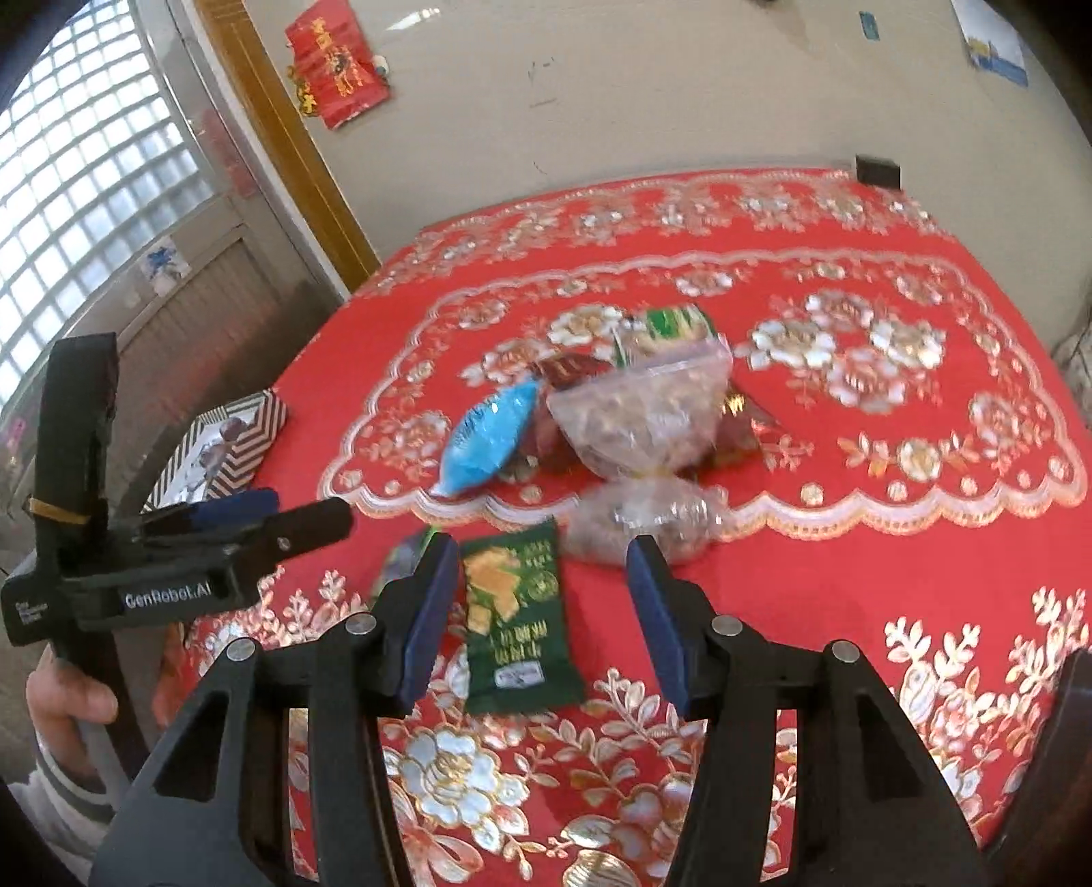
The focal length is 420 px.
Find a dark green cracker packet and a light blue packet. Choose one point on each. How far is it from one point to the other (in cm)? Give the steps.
Dark green cracker packet: pixel (517, 648), depth ~ 16.6 cm
Light blue packet: pixel (483, 441), depth ~ 23.2 cm
Difference in the image plane ~ 9.2 cm
Depth difference = 23.2 - 16.6 = 6.6 cm
Total distance = sqrt(difference in the image plane**2 + depth difference**2) = sqrt(9.2**2 + 6.6**2) = 11.3 cm
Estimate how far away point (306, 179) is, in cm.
61.2
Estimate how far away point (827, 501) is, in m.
0.168
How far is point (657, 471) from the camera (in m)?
0.175
